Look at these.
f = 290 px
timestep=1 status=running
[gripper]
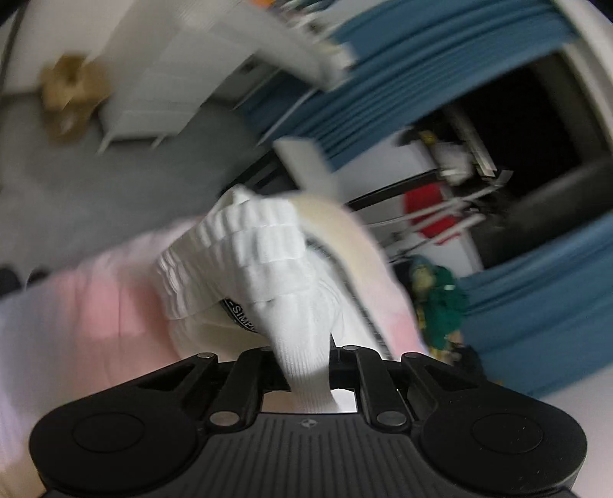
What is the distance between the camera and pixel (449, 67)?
1.26 m.

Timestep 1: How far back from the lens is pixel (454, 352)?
1.58 m.

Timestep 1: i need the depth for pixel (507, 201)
0.96 m.

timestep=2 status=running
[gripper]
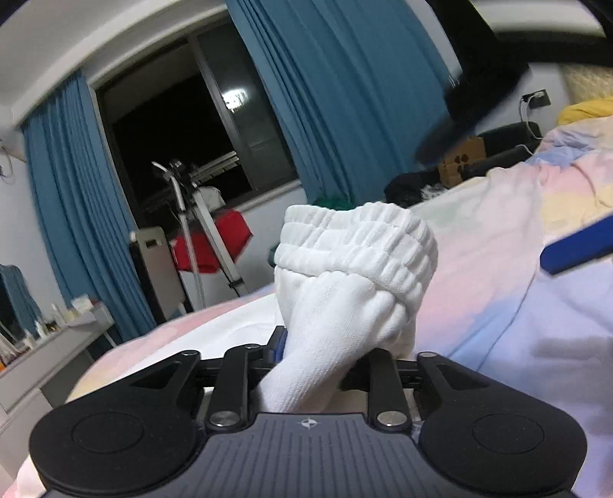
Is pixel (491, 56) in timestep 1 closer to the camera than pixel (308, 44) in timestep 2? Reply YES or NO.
YES.

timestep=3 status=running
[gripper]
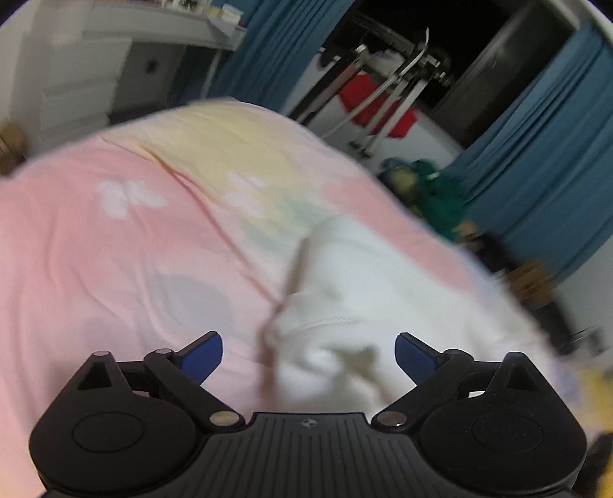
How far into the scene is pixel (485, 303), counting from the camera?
0.60 m.

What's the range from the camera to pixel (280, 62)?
1.40 m.

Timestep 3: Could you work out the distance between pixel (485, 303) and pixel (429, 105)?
1.51 m.

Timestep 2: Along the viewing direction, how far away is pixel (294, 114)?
1.54 m.

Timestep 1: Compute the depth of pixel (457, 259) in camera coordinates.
1.74 m.

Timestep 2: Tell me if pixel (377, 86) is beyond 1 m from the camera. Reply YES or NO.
YES.

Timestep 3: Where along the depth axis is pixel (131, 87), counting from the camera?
1.23 m.

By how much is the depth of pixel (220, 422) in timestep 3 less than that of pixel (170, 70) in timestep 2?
1.52 m.

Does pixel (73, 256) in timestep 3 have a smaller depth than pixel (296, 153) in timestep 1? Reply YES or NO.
YES.

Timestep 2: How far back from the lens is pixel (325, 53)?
1.48 m.

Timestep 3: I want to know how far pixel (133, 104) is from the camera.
1.36 m.

